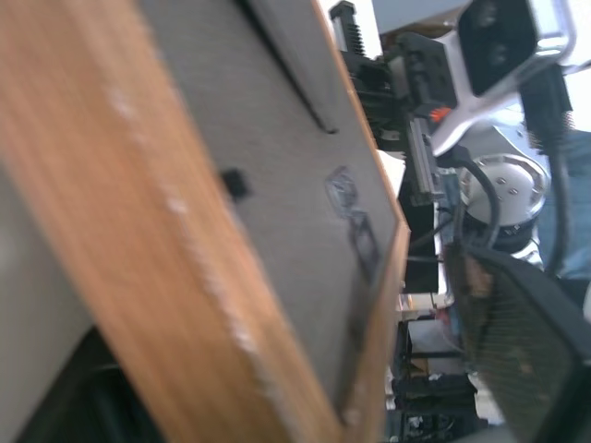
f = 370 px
Which is farther out, the surface at column 529, row 49 or the surface at column 307, row 231? surface at column 529, row 49
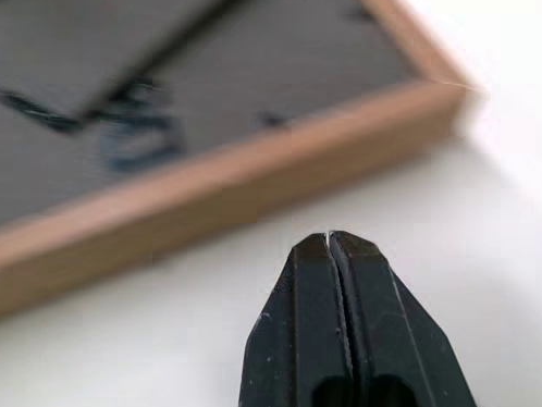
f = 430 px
Which is farther out, the surface at column 150, row 58 or the surface at column 261, row 320? surface at column 150, row 58
